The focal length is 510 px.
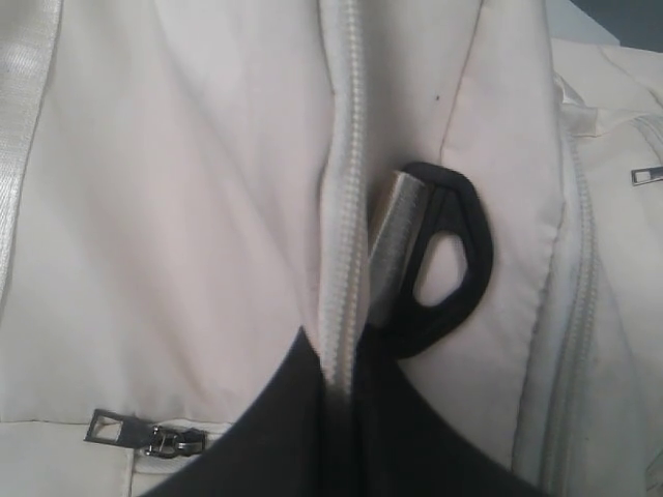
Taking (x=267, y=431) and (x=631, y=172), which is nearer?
(x=267, y=431)

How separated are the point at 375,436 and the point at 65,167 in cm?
18.3

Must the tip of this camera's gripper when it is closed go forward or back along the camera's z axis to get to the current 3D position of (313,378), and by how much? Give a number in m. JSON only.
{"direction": "back", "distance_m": 0.031}

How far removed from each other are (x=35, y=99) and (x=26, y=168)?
29mm

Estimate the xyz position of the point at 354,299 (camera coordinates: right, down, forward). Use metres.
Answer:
(0.005, 0.014, 0.096)

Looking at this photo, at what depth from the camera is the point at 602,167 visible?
379 mm

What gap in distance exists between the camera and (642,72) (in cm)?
40.2

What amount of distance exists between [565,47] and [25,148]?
1.273 feet

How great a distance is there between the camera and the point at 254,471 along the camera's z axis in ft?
0.207

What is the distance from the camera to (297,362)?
9.4 centimetres

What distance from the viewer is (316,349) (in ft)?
0.324

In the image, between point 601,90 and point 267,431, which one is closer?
point 267,431

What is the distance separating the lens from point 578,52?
40.9cm

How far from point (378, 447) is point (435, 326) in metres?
0.063

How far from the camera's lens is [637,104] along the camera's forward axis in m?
0.394

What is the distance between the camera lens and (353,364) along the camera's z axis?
93 millimetres

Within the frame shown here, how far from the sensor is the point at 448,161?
0.470 feet

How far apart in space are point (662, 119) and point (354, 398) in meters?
0.412

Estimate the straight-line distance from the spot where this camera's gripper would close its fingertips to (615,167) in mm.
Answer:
341

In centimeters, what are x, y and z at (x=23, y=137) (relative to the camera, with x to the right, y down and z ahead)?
(-12.3, -3.6, 20.6)

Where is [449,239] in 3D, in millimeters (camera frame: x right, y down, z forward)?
(31, 4, 133)

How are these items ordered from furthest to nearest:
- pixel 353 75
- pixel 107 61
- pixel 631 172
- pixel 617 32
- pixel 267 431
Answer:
pixel 617 32, pixel 631 172, pixel 107 61, pixel 353 75, pixel 267 431

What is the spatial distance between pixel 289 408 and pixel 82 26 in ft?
0.696

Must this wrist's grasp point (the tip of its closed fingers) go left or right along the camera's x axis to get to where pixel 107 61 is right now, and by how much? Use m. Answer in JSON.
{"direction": "left", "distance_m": 0.098}

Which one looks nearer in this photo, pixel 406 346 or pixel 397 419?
pixel 397 419

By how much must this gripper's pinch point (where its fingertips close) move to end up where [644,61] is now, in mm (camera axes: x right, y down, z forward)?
(246, -161, 286)

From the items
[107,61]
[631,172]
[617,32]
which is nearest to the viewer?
[107,61]
